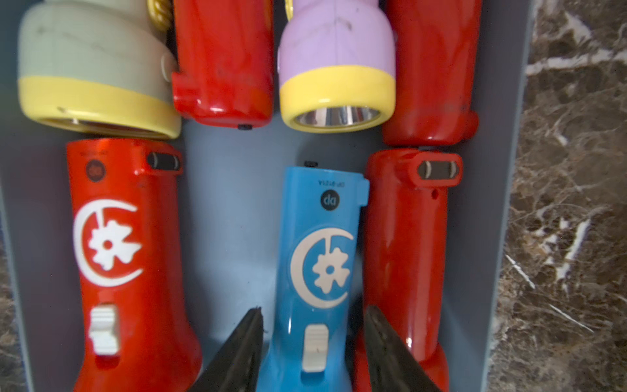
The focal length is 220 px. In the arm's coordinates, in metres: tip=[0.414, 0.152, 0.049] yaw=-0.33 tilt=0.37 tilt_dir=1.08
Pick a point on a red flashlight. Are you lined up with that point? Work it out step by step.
Red flashlight: pixel (223, 83)
Spot straight below the gripper: (313, 320)
Offset right in the picture ≈ -0.033 m
Offset up in the picture ≈ 0.088 m
Picture right, in the arm's axes = (cos(yaw), sin(yaw)) = (cos(-0.33), sin(-0.33)) = (0.946, -0.324)
Picture up, in the arm's axes = (-sin(yaw), cos(yaw)) = (0.324, 0.946)
Move = offset right * picture right + offset up * picture up = -0.033 * (0.946, -0.324) + 0.088 * (0.324, 0.946) = (-0.003, 0.094) m
Goal = tip + move = (0.414, 0.152) + (-0.003, 0.094) = (0.411, 0.246) m
Length of the move = sqrt((-0.003)^2 + 0.094^2) = 0.094 m
Lined up (within 0.02 m)? 0.094 >= 0.02, so no
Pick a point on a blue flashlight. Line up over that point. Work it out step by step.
Blue flashlight: pixel (325, 196)
Spot straight below the gripper: (313, 320)
Offset right in the picture ≈ 0.004 m
Offset up in the picture ≈ 0.050 m
Picture right, in the arm's axes = (cos(yaw), sin(yaw)) = (cos(-0.33), sin(-0.33)) = (0.946, -0.324)
Picture up, in the arm's axes = (-sin(yaw), cos(yaw)) = (0.324, 0.946)
Move = offset right * picture right + offset up * picture up = 0.004 * (0.946, -0.324) + 0.050 * (0.324, 0.946) = (0.020, 0.046) m
Goal = tip + move = (0.414, 0.152) + (0.020, 0.046) = (0.434, 0.198) m
Length of the move = sqrt(0.020^2 + 0.046^2) = 0.050 m
Lined up already (within 0.02 m)? 0.050 >= 0.02, so no
